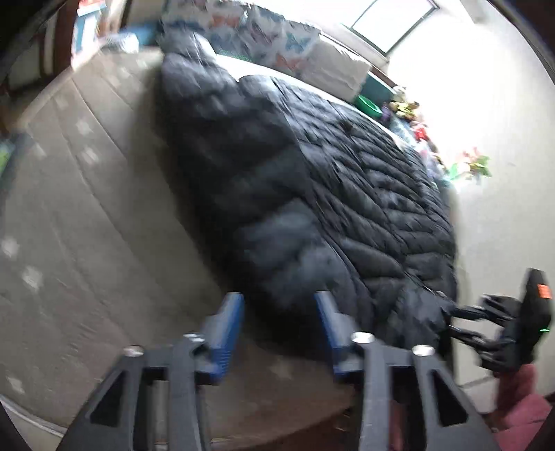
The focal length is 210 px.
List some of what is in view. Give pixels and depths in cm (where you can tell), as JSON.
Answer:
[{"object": "green bowl", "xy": [369, 104], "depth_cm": 189.2}, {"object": "white pillow", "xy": [340, 69], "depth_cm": 153.5}, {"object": "large black quilted puffer jacket", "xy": [312, 194]}, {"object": "grey star-patterned bed", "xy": [86, 226]}]

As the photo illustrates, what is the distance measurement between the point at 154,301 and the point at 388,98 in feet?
9.89

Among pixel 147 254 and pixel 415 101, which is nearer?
pixel 147 254

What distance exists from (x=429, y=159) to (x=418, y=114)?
81.3 cm

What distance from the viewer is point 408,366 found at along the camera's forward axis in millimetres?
60

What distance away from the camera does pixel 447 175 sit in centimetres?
146.7

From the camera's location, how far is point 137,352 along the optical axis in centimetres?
6.5

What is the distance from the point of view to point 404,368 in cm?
6.0

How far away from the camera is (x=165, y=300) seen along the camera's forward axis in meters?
0.22

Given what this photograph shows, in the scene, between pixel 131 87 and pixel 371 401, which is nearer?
pixel 371 401

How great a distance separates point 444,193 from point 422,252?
190.6cm

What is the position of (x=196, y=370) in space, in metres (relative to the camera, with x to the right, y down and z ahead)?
(-0.030, 0.048, 0.063)

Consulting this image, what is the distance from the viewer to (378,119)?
201.2 cm

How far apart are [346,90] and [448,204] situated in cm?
155.4

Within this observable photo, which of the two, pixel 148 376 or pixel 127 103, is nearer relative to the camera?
pixel 148 376

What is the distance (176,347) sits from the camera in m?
0.07

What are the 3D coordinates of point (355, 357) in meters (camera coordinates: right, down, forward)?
(0.031, 0.047, 0.071)

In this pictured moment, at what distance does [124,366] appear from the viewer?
0.06 metres
